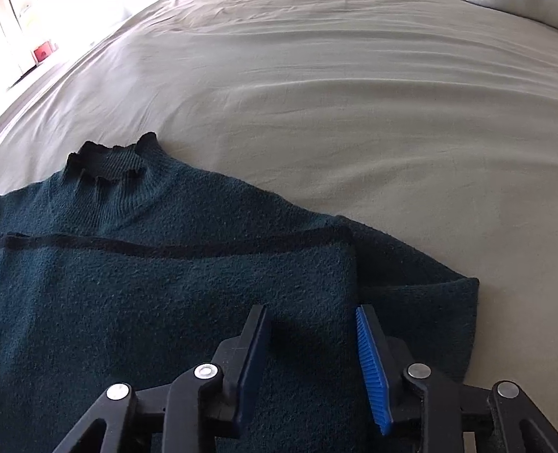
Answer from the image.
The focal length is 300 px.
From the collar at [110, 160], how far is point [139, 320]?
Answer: Best guess: 15.8 centimetres.
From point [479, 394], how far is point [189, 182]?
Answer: Best guess: 18.6 centimetres.
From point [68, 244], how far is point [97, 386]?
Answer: Best guess: 10.8 centimetres.
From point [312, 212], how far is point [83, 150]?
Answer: Best guess: 22.9 centimetres.
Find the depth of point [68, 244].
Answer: 17.8 centimetres.
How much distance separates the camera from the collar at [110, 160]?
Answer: Depth: 22.7 centimetres.
